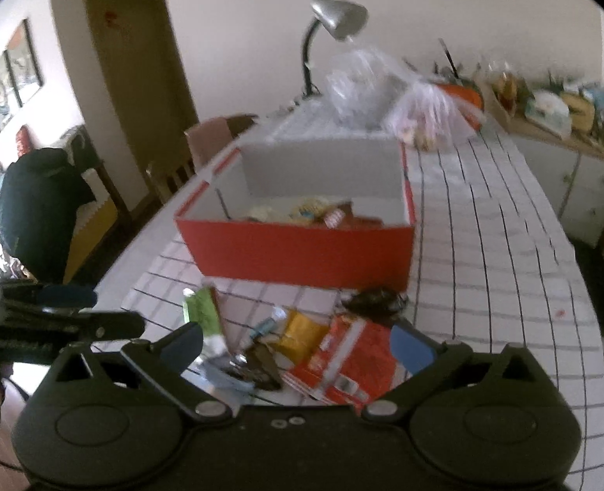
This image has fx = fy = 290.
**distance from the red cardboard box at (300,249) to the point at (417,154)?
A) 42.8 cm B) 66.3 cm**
A

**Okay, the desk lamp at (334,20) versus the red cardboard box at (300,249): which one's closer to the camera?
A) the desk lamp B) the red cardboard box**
B

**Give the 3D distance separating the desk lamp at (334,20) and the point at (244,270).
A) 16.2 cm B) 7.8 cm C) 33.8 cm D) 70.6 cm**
D

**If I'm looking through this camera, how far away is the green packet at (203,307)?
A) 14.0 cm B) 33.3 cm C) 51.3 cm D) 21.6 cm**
B

